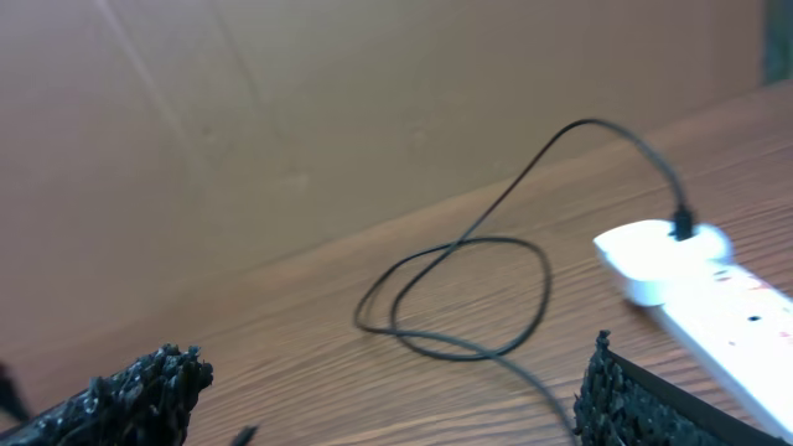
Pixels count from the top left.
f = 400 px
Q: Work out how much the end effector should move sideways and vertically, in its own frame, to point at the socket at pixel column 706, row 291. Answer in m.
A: 0.212 to the right, then 0.084 down
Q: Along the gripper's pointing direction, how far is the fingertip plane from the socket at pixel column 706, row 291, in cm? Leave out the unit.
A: 15.6
